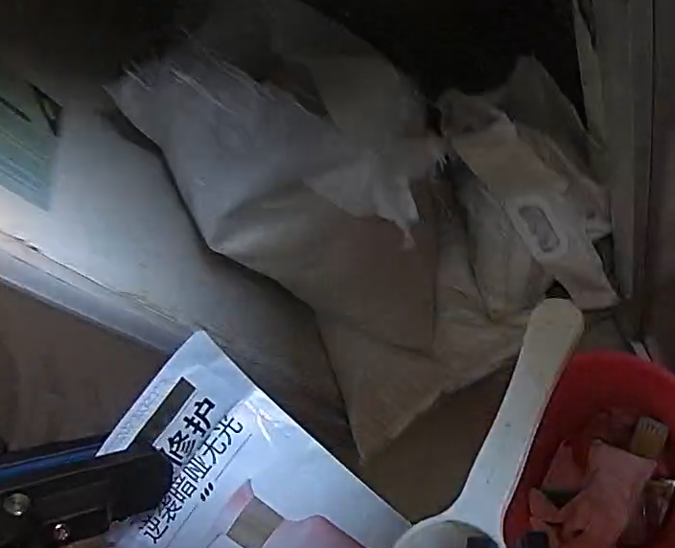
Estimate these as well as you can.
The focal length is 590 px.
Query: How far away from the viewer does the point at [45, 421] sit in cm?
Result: 44.8 centimeters.
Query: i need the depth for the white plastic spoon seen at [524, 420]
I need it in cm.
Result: 11.6 centimeters.
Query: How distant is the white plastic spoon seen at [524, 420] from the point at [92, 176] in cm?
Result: 39.7 centimeters.
